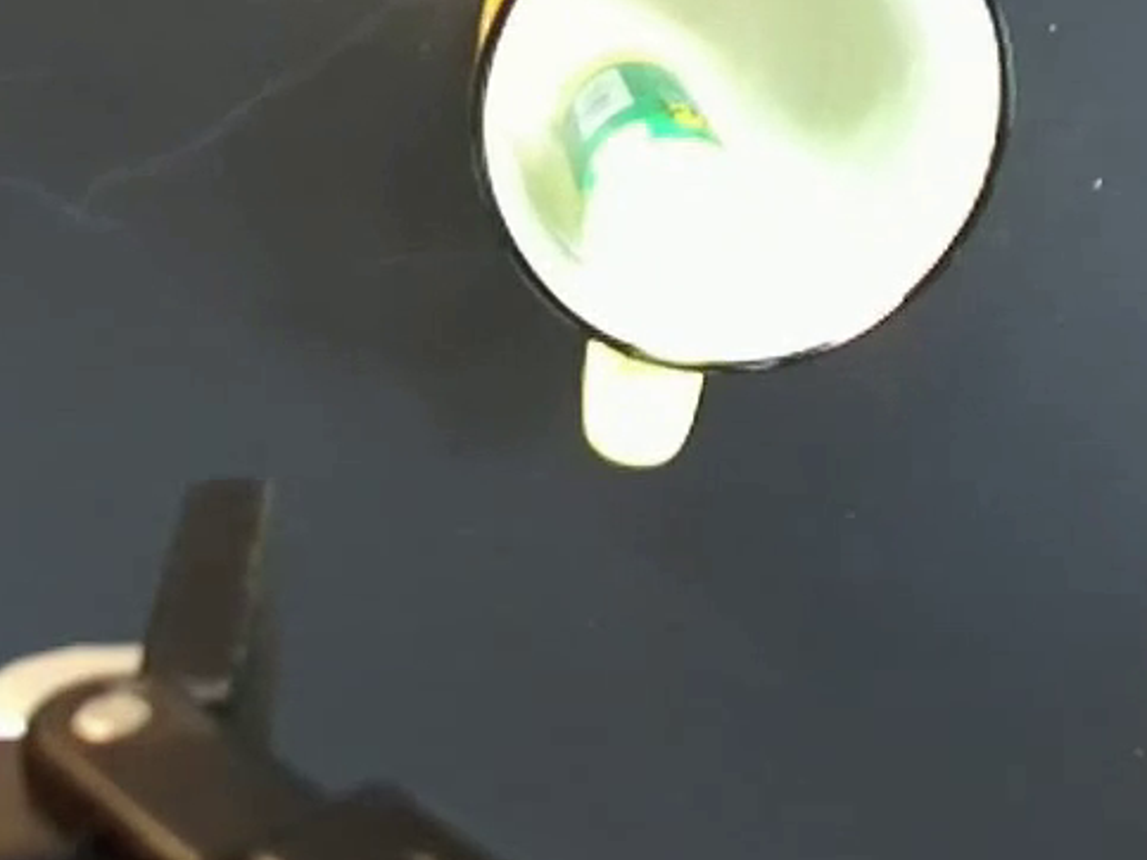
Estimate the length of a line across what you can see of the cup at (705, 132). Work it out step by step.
Actual span ≈ 9.3 cm
Endpoints: (500, 218), (995, 13)
Span in the image = √((995 - 500)² + (218 - 13)²) = 536 px
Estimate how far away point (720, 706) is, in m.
0.45
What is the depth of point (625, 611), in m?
0.44
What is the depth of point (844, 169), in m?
0.36
